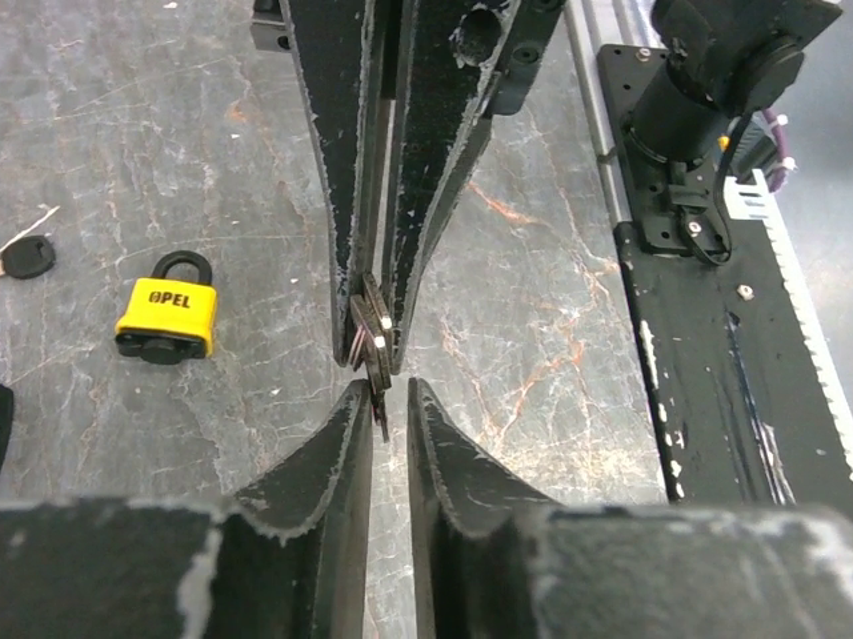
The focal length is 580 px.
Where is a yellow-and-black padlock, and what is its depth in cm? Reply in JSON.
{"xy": [165, 322], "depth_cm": 30.7}
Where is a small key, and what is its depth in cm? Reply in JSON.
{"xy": [24, 260], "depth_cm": 33.8}
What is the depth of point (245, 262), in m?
0.360
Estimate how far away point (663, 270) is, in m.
0.392
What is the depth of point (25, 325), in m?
0.327
